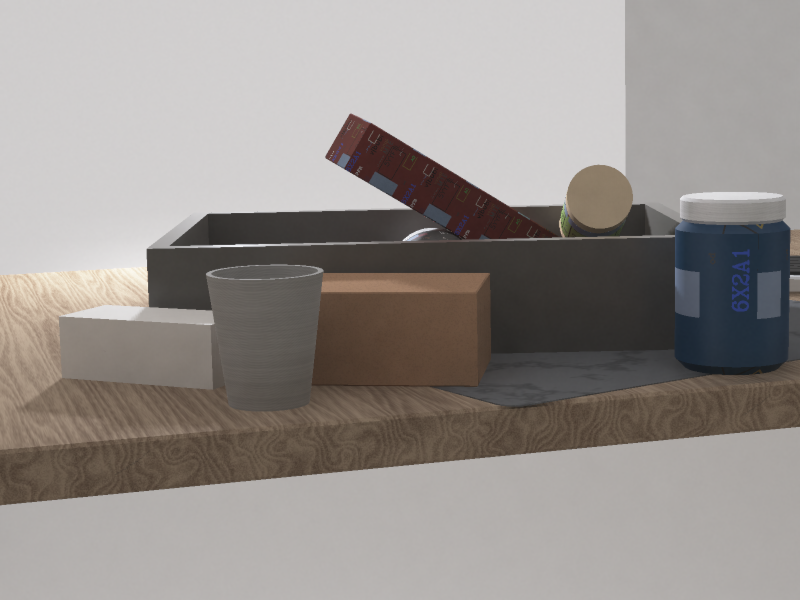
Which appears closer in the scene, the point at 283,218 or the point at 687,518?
the point at 283,218

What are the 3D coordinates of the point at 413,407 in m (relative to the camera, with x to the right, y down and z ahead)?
(0.008, 0.061, 0.900)

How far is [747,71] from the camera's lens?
18.416 ft

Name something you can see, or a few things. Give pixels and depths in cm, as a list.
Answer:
- bottle [596,203]: 115.1 cm
- cup [266,333]: 88.5 cm

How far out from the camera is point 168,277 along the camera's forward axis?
1.05m

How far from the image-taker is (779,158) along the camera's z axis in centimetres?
548.8

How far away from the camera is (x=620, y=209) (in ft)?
3.77

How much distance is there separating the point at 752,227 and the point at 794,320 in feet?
0.76

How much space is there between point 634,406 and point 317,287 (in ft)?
0.64

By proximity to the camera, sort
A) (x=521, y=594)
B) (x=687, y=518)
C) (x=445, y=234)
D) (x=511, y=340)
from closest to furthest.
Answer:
(x=511, y=340), (x=445, y=234), (x=521, y=594), (x=687, y=518)

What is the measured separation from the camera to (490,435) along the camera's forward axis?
0.90 m

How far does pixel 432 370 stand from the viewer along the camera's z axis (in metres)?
0.95

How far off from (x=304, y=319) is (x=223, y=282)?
50 mm

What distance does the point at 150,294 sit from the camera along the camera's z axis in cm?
104.9

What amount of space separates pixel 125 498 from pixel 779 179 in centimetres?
278.3

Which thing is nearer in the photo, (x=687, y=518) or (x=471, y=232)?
(x=471, y=232)

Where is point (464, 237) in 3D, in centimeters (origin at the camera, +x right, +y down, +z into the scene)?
(4.8, -4.7, 118.6)

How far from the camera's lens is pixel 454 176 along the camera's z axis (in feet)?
3.84
